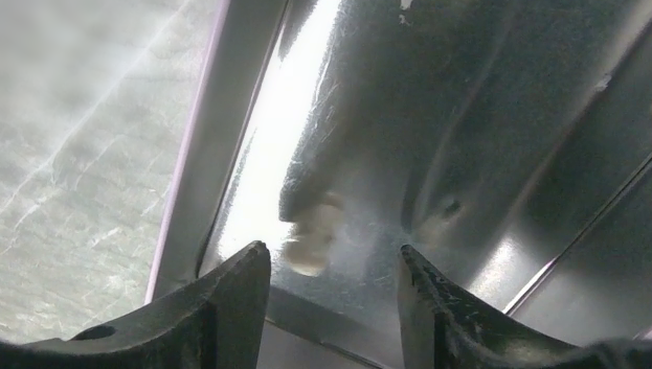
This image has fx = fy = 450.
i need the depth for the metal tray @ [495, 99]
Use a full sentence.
Seen from the camera, the metal tray @ [495, 99] lies at a depth of 12.8 centimetres.
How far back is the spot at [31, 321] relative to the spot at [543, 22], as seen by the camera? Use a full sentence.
Taking the spot at [543, 22] as the reference, the spot at [31, 321] is farther away by 11.6 centimetres.
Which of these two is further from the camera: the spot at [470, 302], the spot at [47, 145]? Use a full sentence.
Of the spot at [470, 302] and the spot at [47, 145], the more distant from the viewpoint is the spot at [47, 145].
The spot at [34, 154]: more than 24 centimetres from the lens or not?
No.
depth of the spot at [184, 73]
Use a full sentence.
In this image, the depth of the spot at [184, 73] is roughly 14.7 centimetres.
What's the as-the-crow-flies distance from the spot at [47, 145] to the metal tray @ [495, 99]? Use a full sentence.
As the crow flies, the spot at [47, 145] to the metal tray @ [495, 99] is 15.9 centimetres.
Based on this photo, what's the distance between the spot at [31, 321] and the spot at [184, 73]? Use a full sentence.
The distance from the spot at [31, 321] to the spot at [184, 73] is 16.9 centimetres.
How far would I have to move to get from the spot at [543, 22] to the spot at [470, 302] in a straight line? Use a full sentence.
Taking depth into account, the spot at [543, 22] and the spot at [470, 302] are 7.6 centimetres apart.
